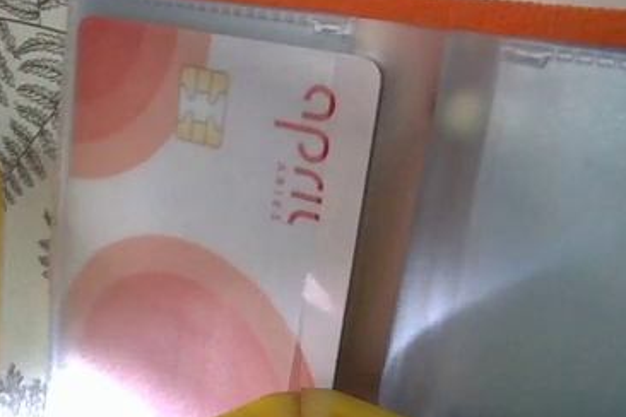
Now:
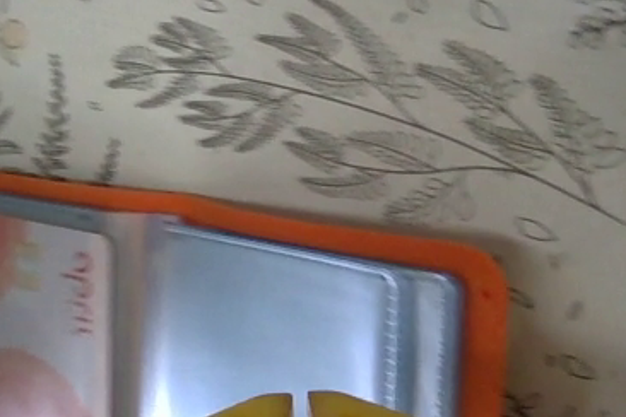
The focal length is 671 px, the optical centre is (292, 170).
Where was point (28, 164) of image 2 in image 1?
out of view
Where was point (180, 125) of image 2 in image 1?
out of view
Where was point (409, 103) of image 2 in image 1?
out of view
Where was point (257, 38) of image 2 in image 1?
out of view
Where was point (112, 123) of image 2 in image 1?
out of view
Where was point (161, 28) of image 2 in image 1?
out of view
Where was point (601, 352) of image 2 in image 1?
out of view
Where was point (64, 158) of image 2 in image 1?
out of view
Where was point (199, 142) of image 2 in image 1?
out of view
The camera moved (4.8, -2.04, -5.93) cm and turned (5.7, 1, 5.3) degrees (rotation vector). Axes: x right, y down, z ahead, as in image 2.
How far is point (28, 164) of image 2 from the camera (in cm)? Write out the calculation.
In image 1: out of view, so can't triangulate
Depth ~ 17.1 cm
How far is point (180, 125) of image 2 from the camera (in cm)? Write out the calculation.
In image 1: out of view, so can't triangulate
Depth ~ 14.6 cm
